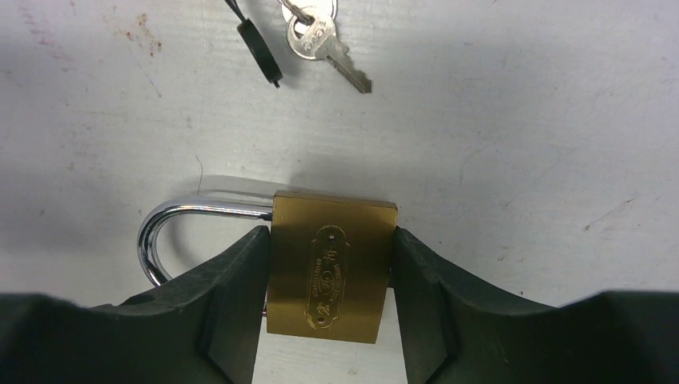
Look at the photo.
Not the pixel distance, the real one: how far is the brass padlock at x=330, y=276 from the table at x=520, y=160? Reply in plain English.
In the real scene, the brass padlock at x=330, y=276 and the table at x=520, y=160 are separated by 9.0 cm, point to point.
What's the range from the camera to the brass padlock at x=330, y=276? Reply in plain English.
In camera coordinates, the brass padlock at x=330, y=276 has a depth of 14.4 cm.
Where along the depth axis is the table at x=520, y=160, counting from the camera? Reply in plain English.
The table at x=520, y=160 has a depth from the camera of 13.8 cm.
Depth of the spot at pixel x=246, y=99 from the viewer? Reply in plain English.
The picture puts the spot at pixel x=246, y=99 at a depth of 14.4 cm.
